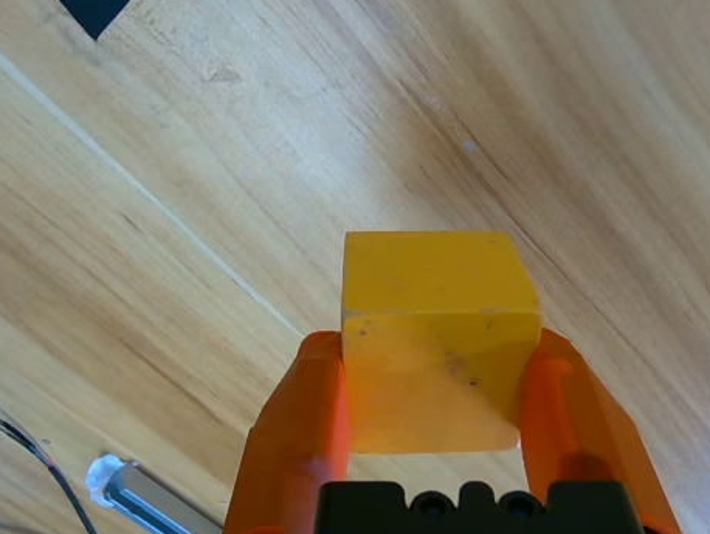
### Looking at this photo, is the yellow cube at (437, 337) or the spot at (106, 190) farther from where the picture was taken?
spot at (106, 190)

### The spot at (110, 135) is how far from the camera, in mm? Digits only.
224

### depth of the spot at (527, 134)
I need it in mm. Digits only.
208

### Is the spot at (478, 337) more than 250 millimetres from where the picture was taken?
No

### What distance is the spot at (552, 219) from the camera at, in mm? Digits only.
220

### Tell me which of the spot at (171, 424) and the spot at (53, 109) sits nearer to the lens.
spot at (53, 109)

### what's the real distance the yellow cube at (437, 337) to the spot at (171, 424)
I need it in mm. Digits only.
194

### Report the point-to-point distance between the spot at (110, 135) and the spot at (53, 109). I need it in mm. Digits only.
20

